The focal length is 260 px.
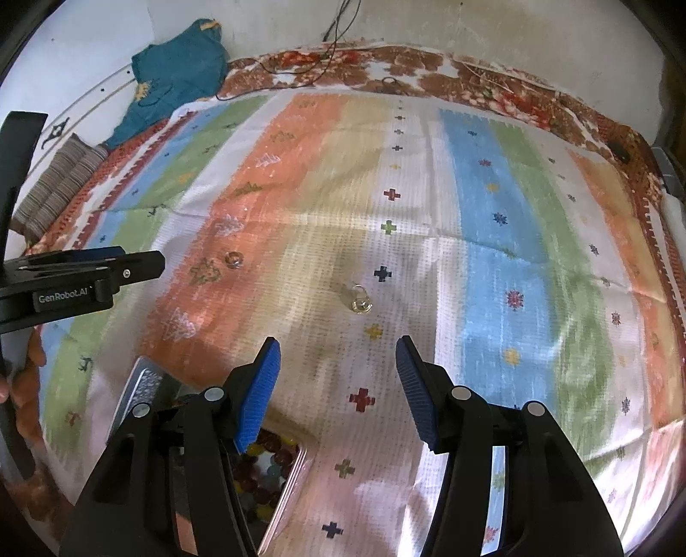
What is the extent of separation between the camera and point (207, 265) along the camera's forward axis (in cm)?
26.7

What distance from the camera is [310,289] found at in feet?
0.806

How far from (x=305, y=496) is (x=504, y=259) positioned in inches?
11.51

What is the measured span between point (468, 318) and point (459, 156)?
0.269 meters

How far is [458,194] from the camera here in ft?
0.982

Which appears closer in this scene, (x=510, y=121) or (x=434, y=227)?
(x=434, y=227)

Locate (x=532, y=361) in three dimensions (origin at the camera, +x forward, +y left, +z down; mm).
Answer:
(194, -180, 77)

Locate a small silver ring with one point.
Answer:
(361,300)

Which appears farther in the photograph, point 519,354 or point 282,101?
point 282,101

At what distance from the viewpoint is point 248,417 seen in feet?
0.243

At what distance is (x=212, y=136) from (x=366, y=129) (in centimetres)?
30.2

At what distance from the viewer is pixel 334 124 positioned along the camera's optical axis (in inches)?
15.85

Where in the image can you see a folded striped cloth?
(56, 184)

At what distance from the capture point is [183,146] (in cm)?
42.3

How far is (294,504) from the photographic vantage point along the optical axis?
0.144m

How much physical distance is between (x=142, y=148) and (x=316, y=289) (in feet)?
2.124

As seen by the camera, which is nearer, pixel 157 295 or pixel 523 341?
pixel 523 341

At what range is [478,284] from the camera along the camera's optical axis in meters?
0.234

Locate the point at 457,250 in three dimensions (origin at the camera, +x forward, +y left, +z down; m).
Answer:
(0.253, -0.119, -0.032)
